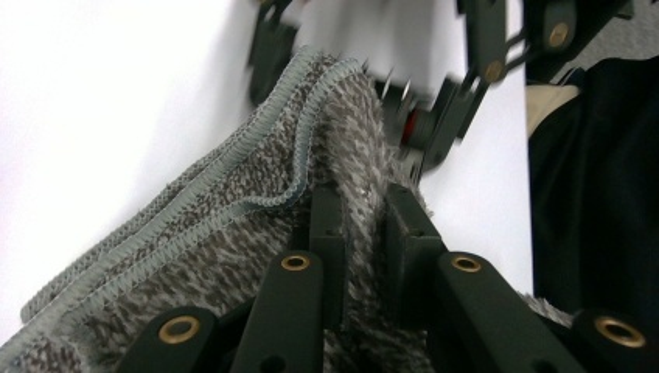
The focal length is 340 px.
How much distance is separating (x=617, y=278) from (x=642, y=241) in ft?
0.091

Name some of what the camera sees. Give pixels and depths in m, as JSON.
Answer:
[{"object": "grey fuzzy cloth", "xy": [233, 226], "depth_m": 0.118}, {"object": "white table", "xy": [100, 94], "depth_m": 0.158}]

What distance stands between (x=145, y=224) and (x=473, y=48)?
0.457 ft

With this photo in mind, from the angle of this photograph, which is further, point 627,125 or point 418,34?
point 627,125

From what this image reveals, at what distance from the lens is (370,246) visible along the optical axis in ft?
0.293

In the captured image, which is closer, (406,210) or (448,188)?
(406,210)

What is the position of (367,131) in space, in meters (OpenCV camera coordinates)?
(0.011, -0.017, 0.102)

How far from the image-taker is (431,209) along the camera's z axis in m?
0.160

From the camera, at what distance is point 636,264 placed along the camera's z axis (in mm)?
206

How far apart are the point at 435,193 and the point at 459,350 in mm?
103

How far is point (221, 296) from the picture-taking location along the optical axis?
0.106 meters

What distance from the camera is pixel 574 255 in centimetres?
23.1

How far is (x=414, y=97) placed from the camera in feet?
0.433

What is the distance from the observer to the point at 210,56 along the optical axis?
0.168 meters

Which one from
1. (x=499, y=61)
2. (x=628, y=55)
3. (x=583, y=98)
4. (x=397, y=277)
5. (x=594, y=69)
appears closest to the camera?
(x=397, y=277)

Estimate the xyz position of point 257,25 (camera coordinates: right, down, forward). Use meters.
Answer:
(-0.029, -0.064, 0.132)

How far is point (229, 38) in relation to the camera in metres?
0.172
